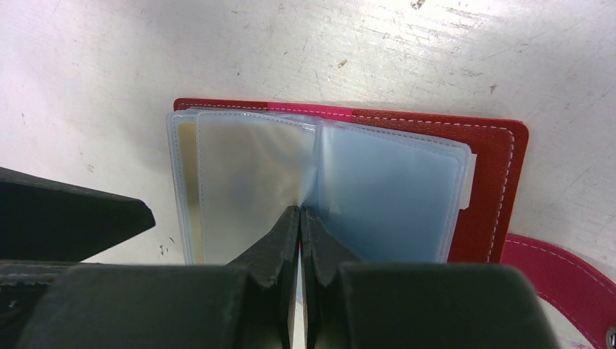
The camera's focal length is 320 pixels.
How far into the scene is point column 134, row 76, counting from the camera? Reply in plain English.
Around 18.2 cm.

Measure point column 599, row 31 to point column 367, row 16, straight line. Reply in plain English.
They're about 6.9 cm apart.

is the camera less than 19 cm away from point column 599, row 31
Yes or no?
Yes.

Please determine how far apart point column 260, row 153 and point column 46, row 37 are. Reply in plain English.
About 18.6 cm, straight-line.

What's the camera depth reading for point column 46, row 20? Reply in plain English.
Somewhere near 20.4 cm.

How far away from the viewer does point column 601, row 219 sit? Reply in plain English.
10.2 cm or so.

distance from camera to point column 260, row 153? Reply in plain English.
Depth: 14.6 cm.

